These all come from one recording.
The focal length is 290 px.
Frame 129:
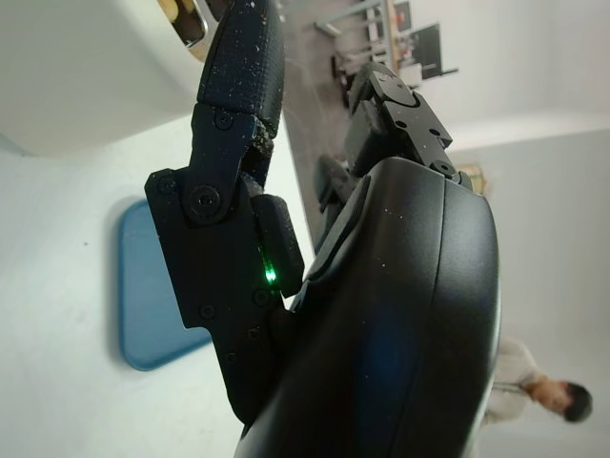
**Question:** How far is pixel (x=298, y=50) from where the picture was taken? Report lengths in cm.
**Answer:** 240.0

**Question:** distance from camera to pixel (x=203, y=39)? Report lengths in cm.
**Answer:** 15.4

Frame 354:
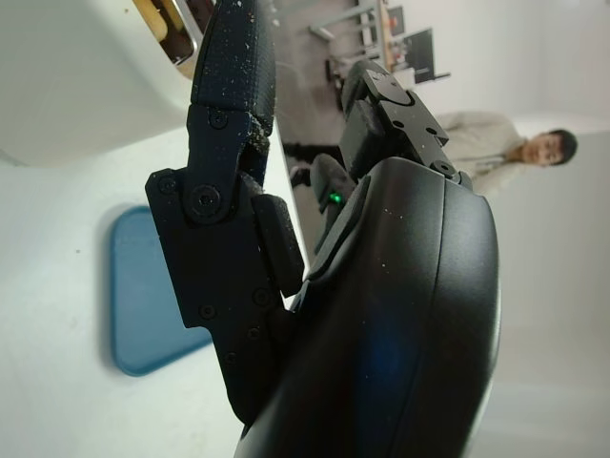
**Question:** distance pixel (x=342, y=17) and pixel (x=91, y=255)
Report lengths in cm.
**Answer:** 328.3

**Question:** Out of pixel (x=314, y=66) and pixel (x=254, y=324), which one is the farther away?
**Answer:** pixel (x=314, y=66)

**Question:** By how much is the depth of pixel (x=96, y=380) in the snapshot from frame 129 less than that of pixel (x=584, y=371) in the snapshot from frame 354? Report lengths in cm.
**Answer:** 225.2

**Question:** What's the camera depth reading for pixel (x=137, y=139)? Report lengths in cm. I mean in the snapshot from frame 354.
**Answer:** 17.4

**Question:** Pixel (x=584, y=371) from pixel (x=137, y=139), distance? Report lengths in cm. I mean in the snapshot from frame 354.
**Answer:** 379.2

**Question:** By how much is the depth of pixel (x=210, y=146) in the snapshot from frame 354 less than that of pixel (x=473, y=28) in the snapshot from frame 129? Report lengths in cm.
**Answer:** 248.8

